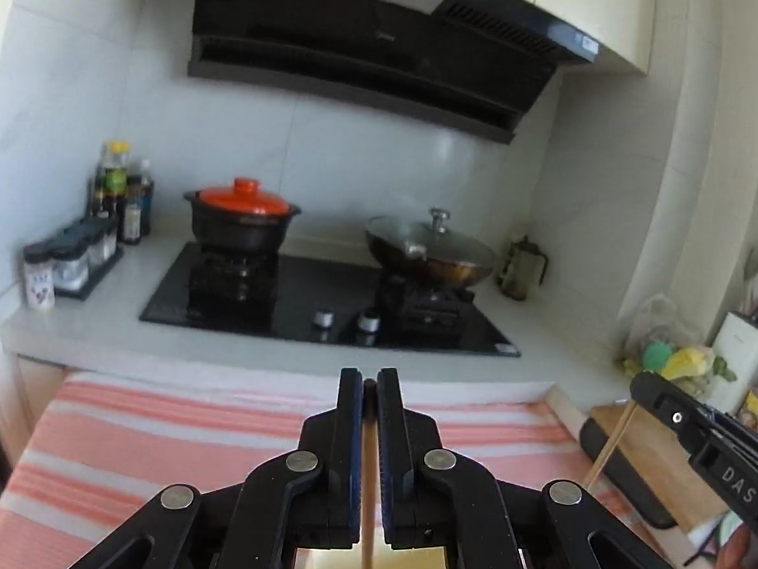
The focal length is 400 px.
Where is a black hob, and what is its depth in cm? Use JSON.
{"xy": [316, 296], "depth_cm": 85.1}
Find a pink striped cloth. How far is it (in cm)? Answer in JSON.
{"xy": [160, 434], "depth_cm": 45.9}
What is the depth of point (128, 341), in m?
0.545
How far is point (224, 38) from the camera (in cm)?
75.6
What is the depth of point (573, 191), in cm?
102.3
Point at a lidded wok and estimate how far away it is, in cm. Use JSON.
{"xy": [431, 254], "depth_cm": 77.5}
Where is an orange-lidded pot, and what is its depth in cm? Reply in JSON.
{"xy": [241, 225], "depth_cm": 72.8}
